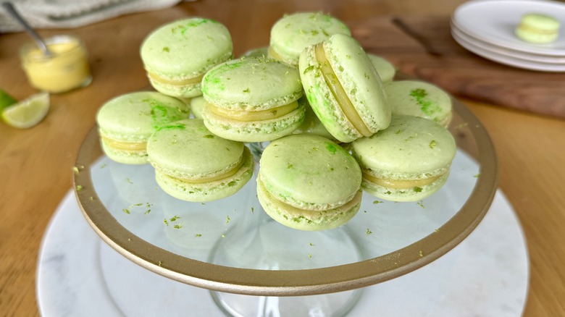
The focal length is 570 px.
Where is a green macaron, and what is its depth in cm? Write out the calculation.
Position in the image: (344, 88)
Edge pixels: (319, 43), (369, 135)
Span in pixels = sqrt((369 - 319)**2 + (135 - 43)**2) = 105 px
Real span ~ 4.9 cm
Depth = focal length * real span / span in pixels = 570 * 4.9 / 105 = 26.6 cm
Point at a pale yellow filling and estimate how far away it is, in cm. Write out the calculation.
Position in the image: (340, 92)
Edge pixels: (314, 46), (366, 136)
Span in pixels = sqrt((366 - 314)**2 + (136 - 46)**2) = 104 px
Real span ~ 4.8 cm
Depth = focal length * real span / span in pixels = 570 * 4.8 / 104 = 26.3 cm
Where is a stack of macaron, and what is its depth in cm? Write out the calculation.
Position in the image: (282, 111)
Edge pixels: (109, 102), (453, 142)
Span in pixels = sqrt((453 - 109)**2 + (142 - 102)**2) = 346 px
Real span ~ 17.0 cm
Depth = focal length * real span / span in pixels = 570 * 17.0 / 346 = 28.0 cm
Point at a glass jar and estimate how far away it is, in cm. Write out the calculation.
Position in the image: (56, 64)
Edge pixels: (22, 62), (88, 66)
Span in pixels = sqrt((88 - 22)**2 + (66 - 62)**2) = 66 px
Real span ~ 6.1 cm
Depth = focal length * real span / span in pixels = 570 * 6.1 / 66 = 52.7 cm
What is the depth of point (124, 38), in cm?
64.0
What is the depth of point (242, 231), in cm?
29.9
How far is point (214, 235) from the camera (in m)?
0.275
